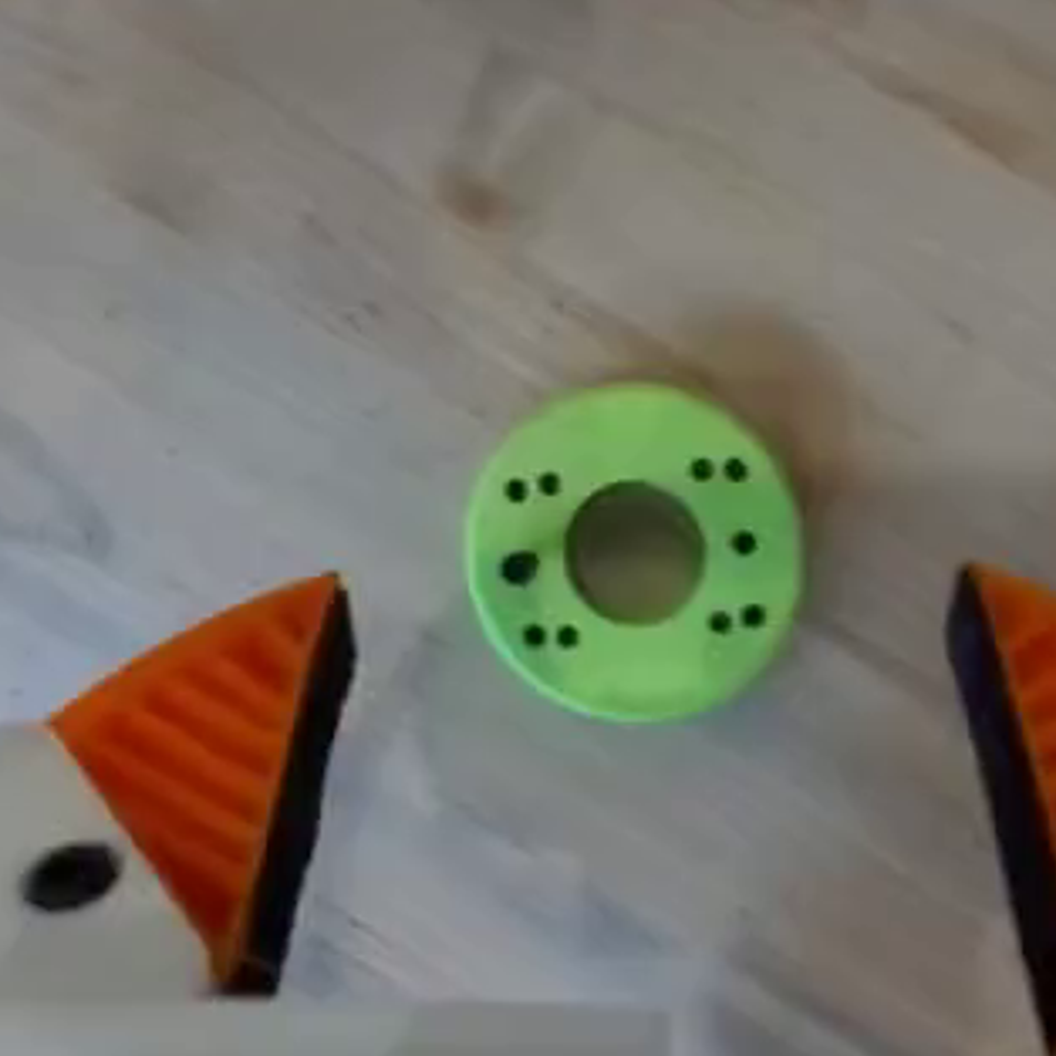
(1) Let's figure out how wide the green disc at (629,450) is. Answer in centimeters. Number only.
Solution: 8.6
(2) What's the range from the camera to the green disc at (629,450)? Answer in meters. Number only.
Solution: 0.319
